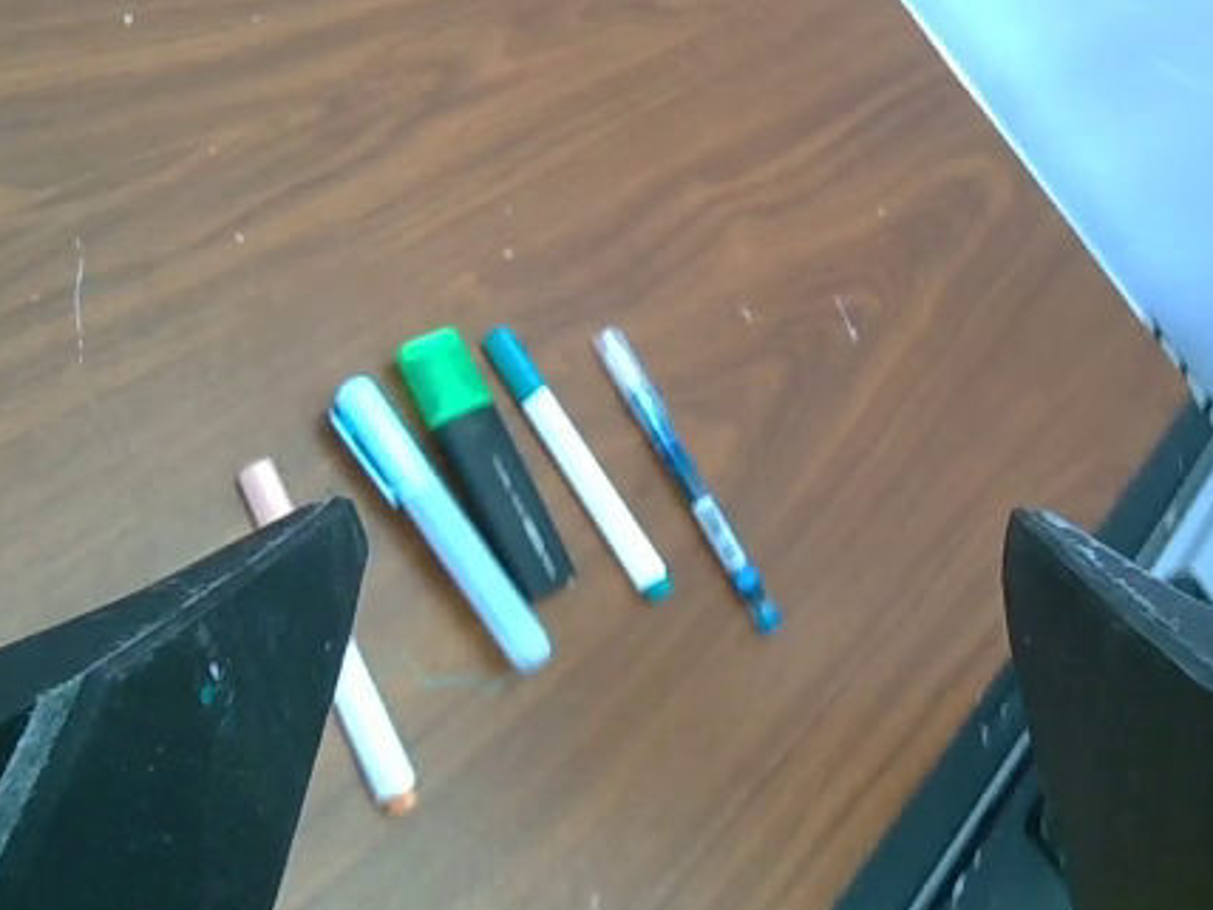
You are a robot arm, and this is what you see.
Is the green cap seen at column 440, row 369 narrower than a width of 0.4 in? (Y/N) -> N
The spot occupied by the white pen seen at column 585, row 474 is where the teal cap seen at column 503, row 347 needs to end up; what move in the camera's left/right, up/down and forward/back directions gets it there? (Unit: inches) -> 1.3 in right; 2.0 in down; 0.2 in back
